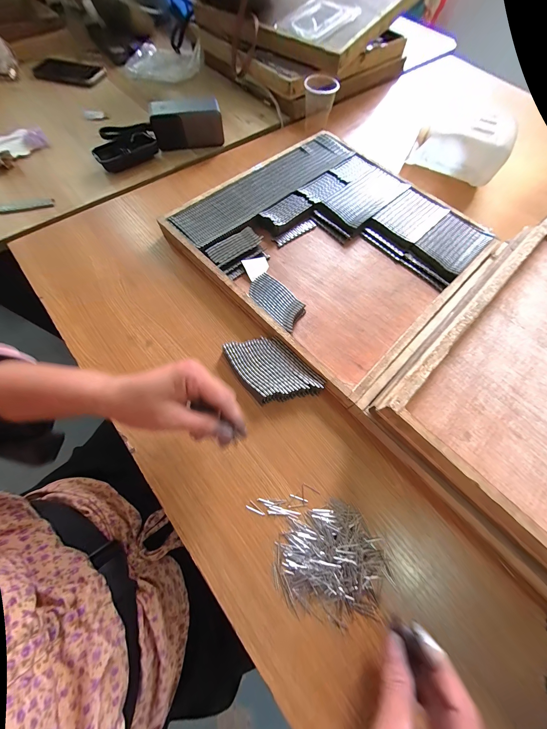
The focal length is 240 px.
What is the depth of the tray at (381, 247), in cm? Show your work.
Edges: (215, 188), (412, 363)
True size ≈ 43.0 cm
Size in the image = √((412 - 215)² + (363 - 188)²) = 264 px
Depth = focal length × true size / size in the image = 240 × 43.0 / 264 = 39.1 cm
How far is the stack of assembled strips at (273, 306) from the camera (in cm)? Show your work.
Edges: (254, 279), (298, 320)
True size ≈ 8.4 cm
Size in the image = √((298 - 254)² + (320 - 279)²) = 60 px
Depth = focal length × true size / size in the image = 240 × 8.4 / 60 = 33.6 cm
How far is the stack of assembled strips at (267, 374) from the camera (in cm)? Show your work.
Edges: (222, 346), (324, 388)
True size ≈ 14.1 cm
Size in the image = √((324 - 222)² + (388 - 346)²) = 110 px
Depth = focal length × true size / size in the image = 240 × 14.1 / 110 = 30.8 cm
